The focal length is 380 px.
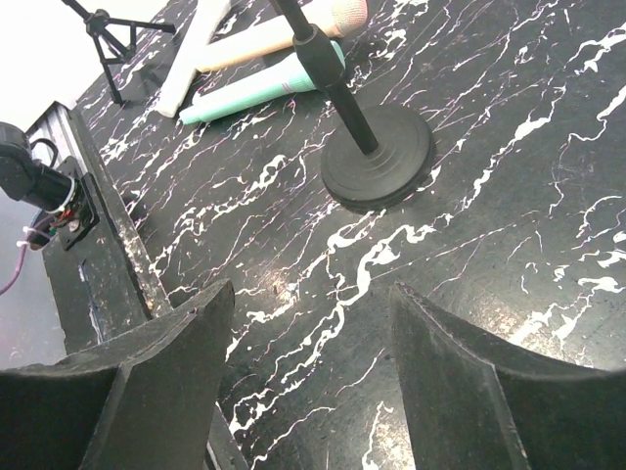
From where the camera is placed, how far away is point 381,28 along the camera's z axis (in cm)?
43.5

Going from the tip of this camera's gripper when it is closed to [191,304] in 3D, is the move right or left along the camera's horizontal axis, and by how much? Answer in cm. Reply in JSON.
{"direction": "left", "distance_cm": 3.5}

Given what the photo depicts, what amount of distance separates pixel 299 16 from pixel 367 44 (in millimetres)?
232

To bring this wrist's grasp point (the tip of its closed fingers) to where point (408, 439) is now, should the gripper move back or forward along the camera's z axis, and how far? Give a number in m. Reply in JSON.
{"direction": "forward", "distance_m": 0.115}

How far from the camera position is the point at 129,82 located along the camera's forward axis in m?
0.67

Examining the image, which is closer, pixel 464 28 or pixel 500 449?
pixel 500 449

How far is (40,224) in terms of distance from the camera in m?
0.62

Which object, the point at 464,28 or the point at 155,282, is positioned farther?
the point at 155,282

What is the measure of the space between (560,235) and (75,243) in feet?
1.96

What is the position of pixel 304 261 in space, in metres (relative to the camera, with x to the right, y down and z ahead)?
(-0.008, 0.021, 0.360)

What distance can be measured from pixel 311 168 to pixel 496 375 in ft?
1.16

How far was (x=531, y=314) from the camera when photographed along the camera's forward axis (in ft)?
0.85

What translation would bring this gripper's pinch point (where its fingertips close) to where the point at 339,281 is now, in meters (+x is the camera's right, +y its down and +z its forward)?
(0.025, 0.017, 0.186)

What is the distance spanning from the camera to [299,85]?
42.6 centimetres

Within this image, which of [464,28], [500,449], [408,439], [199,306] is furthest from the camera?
[464,28]

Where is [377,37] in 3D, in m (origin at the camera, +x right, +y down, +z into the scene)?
(0.072, -0.228, 0.433)

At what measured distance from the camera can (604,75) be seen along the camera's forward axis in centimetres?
29.9

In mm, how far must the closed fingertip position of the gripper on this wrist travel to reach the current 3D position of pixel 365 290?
180

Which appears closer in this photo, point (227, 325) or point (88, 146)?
point (227, 325)

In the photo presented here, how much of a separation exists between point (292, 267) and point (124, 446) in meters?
0.30

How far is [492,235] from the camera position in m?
0.29

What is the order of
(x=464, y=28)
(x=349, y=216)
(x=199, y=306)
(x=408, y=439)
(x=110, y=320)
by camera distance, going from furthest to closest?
(x=110, y=320), (x=464, y=28), (x=349, y=216), (x=408, y=439), (x=199, y=306)

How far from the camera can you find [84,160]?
64.6 centimetres

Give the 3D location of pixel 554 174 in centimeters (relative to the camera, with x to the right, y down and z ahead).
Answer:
(18.3, -4.9, 28.8)

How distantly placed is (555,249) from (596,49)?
17.9cm

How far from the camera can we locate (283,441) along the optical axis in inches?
11.97

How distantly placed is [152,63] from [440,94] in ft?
1.74
